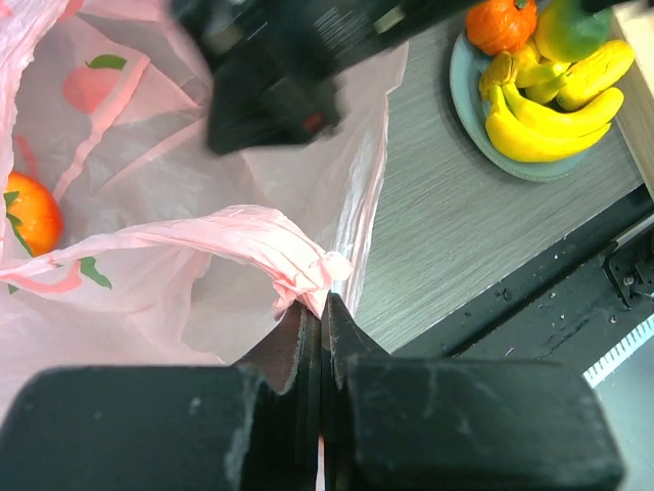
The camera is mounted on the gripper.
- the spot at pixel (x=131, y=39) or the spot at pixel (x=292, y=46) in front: The spot at pixel (x=292, y=46)
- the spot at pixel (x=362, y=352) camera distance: 8.6 centimetres
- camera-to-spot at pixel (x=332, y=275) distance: 12.3 centimetres
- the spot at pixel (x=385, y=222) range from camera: 42.3 centimetres
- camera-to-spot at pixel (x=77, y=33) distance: 34.8 centimetres
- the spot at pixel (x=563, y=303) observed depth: 47.7 centimetres
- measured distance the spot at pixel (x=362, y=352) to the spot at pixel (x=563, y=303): 48.1 centimetres
